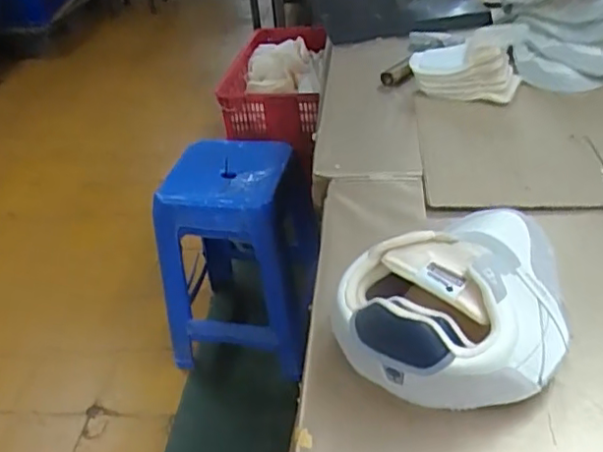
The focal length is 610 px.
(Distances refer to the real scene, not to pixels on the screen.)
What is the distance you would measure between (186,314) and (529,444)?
105.7 cm

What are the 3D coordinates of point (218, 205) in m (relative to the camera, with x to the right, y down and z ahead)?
(-0.162, -0.040, 1.203)

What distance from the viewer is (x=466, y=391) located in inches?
17.25

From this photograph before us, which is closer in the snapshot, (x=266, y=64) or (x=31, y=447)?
(x=31, y=447)

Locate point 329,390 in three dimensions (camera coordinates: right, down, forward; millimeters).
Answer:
(22, 132, 492)

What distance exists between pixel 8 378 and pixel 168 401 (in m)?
0.586

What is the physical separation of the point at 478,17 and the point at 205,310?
101.4 cm

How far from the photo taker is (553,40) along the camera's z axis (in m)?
0.941

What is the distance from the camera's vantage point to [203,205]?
1221mm

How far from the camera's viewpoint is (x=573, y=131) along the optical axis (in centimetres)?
77.7

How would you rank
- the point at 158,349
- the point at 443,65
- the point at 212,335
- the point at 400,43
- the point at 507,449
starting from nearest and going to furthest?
the point at 507,449 < the point at 443,65 < the point at 400,43 < the point at 212,335 < the point at 158,349

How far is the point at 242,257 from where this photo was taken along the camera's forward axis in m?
1.569

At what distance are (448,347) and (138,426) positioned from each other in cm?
106.7

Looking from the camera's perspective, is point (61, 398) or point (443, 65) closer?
point (443, 65)

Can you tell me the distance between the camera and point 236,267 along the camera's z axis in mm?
1583

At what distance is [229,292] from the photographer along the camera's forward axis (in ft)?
5.342

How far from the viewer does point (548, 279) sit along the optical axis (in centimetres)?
55.0

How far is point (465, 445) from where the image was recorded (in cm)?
44.0

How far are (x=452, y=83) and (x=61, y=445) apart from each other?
1.103m

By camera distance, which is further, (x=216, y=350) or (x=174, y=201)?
(x=216, y=350)

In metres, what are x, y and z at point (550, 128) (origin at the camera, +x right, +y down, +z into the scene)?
(0.314, -0.124, 0.767)

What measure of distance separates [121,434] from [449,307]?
1.077m

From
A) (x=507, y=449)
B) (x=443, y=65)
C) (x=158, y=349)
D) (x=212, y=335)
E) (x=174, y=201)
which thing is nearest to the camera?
(x=507, y=449)
